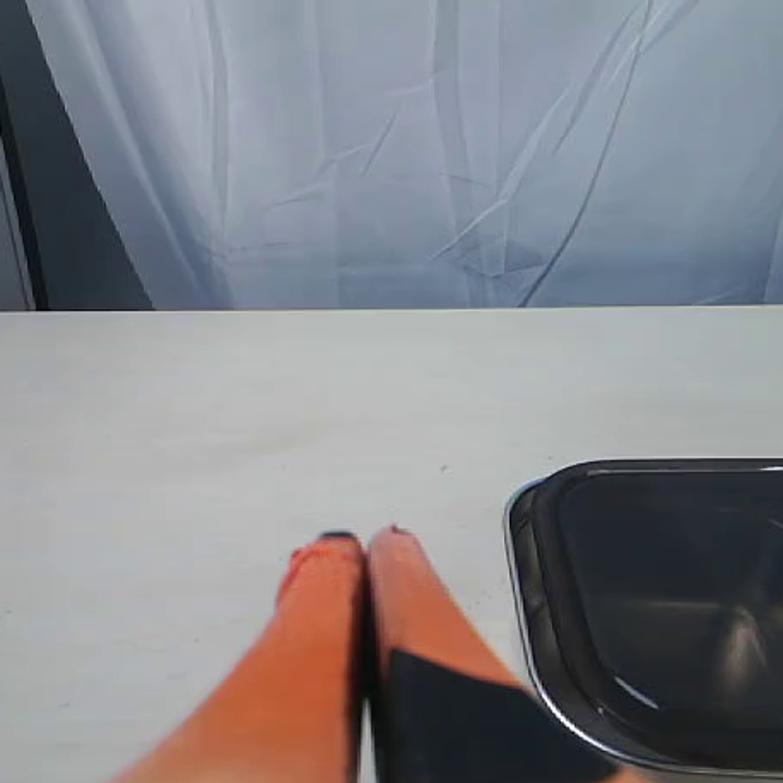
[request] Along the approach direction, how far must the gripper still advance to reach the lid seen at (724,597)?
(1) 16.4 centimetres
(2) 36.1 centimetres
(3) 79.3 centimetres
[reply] (1)
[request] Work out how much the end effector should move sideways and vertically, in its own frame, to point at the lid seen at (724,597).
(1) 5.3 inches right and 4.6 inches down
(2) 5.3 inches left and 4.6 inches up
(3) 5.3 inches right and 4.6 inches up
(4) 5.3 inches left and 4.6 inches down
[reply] (1)
